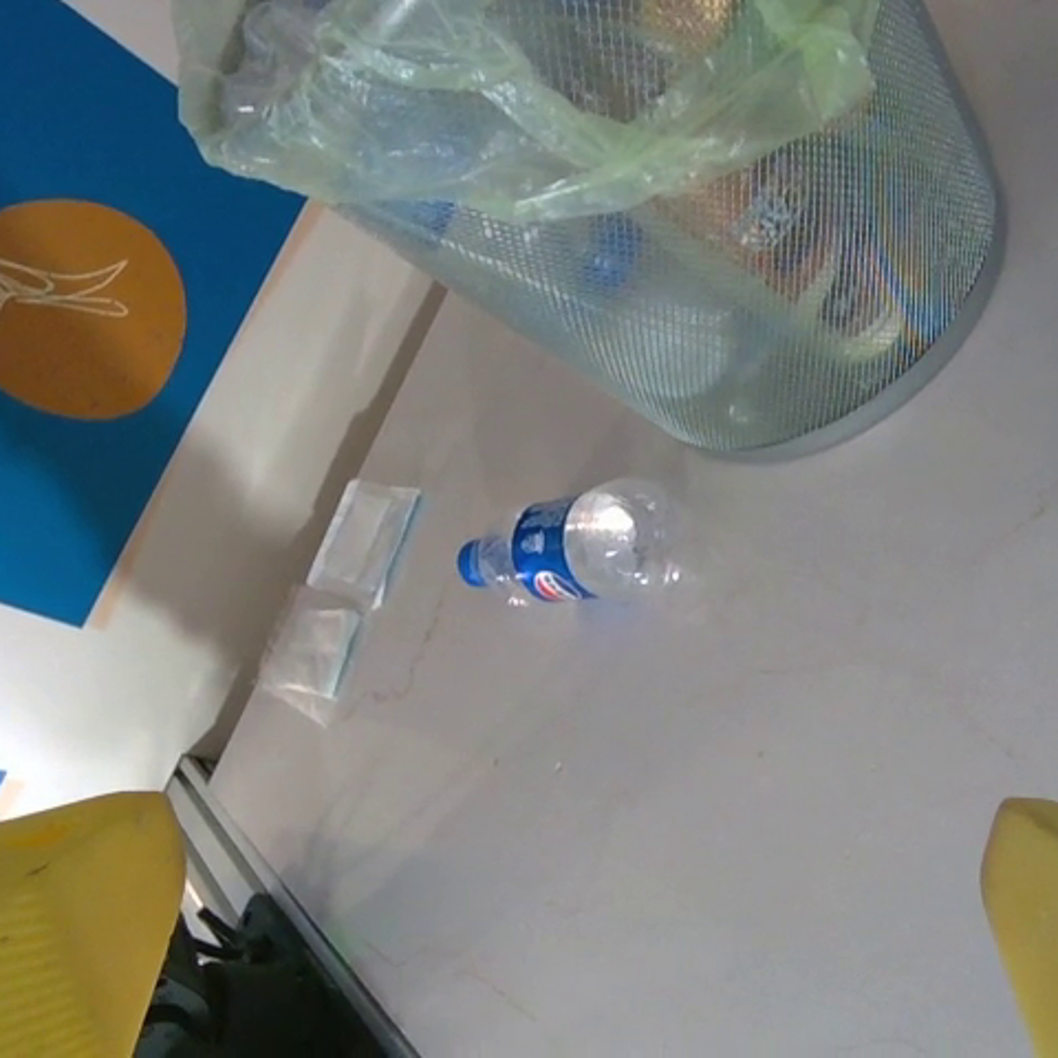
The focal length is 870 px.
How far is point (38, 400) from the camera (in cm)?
63.4
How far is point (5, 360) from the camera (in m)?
0.62
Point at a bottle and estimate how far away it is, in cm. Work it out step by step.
Location: (602, 541)
Edges: (564, 499), (573, 600)
Apparent span = √((573 - 564)² + (600 - 499)²) = 101 px
Real span ≈ 5.3 cm
Distance from the camera = focal length × real span / apparent span = 870 × 5.3 / 101 = 45.7 cm
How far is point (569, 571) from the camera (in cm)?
44.0
